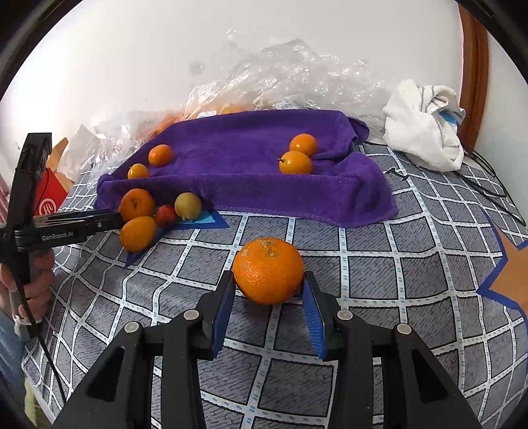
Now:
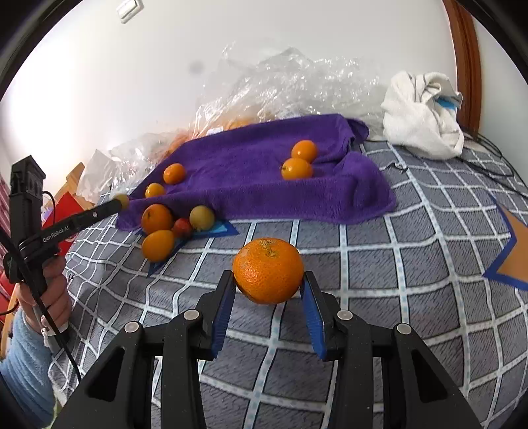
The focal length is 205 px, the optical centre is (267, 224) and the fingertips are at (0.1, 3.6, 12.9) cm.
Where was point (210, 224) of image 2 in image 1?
[196, 213]
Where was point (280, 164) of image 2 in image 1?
[277, 156]
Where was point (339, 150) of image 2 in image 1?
[341, 149]
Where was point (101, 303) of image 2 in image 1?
[74, 293]
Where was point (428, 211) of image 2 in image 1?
[428, 222]
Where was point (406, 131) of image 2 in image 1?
[409, 138]
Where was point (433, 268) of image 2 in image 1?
[432, 280]
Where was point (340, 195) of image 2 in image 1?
[343, 196]
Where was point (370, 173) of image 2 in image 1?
[375, 176]
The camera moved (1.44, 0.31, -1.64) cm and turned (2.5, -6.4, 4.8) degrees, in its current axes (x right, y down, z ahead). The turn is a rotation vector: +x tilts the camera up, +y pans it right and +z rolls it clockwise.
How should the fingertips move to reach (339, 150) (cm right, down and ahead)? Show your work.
Match in image 1: (341, 149)
Lens distortion: small
Without the rotation = (341, 149) rotated by (-2.5, 6.4, -4.8) degrees = (360, 149)
Parallax in x = 360 - 339 = 21 px
Pixels from centre = 360 - 267 = 93 px
Depth = (focal length * move right - pixels from centre * move ahead) / parallax = (205 * 1.44 - 93 * (-1.64)) / 21 = (295.2 - (-152.52)) / 21 = 447.72 / 21 = 21.3 cm
Right of the camera: about 8.2 cm
Down from the camera: about -8.4 cm
Offset = (right, down, depth) - fingertips = (8.2, -8.4, 21.3) - (0.1, 3.6, 12.9) = (8.1, -12.0, 8.4) cm
Between the fingers? no
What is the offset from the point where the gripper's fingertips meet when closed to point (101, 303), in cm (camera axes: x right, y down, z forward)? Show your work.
Match in image 1: (74, 293)
Lens distortion: too large to triangulate
Depth by eye: about 16.6 cm
Right of the camera: about -19.5 cm
Down from the camera: about 9.2 cm
Offset = (right, down, depth) - fingertips = (-19.5, 9.2, 16.6) - (0.1, 3.6, 12.9) = (-19.6, 5.6, 3.7) cm
Between the fingers? no
